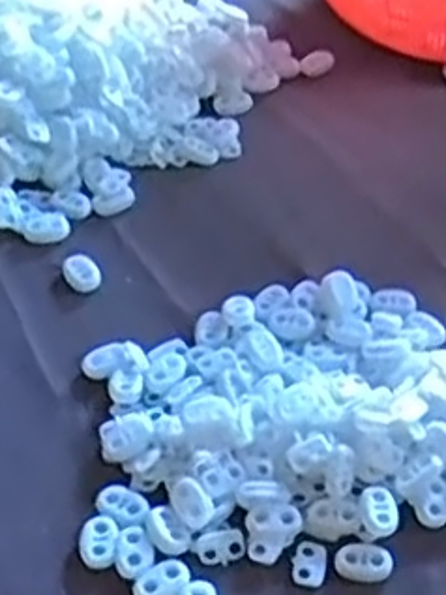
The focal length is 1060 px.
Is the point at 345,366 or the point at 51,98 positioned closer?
the point at 345,366

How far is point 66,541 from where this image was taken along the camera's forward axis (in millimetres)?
425

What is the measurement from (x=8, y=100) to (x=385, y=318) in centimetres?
23.3

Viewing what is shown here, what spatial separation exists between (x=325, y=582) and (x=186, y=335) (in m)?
0.145

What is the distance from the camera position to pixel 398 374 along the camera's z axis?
467 mm

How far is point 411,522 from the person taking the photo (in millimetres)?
421

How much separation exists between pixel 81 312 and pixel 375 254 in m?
0.151

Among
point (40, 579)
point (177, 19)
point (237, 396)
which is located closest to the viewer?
point (40, 579)

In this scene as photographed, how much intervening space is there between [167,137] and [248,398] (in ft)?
0.656

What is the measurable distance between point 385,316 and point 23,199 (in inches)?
7.86

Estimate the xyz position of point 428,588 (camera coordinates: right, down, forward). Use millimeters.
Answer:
(81, 115, 404)

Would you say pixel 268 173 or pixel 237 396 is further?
pixel 268 173

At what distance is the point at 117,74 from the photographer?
60.6 cm

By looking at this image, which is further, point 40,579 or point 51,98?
point 51,98

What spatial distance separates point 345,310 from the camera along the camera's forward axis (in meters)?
0.501

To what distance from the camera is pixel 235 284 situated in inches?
20.94

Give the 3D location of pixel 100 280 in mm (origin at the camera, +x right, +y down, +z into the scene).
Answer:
(-60, -7, 531)

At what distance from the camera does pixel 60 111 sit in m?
0.591

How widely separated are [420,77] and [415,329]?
0.227 meters

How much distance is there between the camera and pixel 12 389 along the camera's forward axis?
0.484m

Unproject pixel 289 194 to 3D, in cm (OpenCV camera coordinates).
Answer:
(3.7, -5.6, 58.6)

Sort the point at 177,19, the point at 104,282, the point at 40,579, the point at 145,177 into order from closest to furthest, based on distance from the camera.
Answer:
the point at 40,579
the point at 104,282
the point at 145,177
the point at 177,19

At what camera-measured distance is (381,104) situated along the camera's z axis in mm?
641
